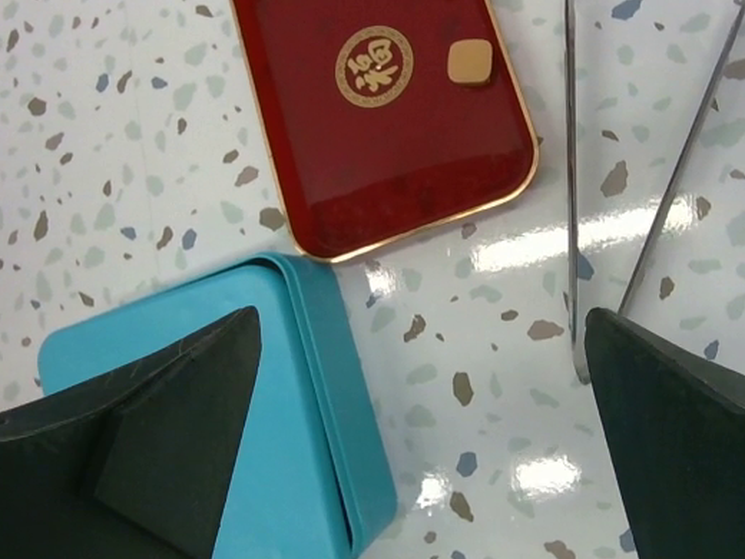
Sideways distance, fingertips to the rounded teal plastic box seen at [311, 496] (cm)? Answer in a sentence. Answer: Lining my fingers up with the rounded teal plastic box seen at [311, 496] takes a sideways move of 5.9 centimeters left.
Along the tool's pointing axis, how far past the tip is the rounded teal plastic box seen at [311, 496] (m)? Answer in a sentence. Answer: The forward offset of the rounded teal plastic box seen at [311, 496] from the gripper's fingertips along the tool axis is 0.009 meters.
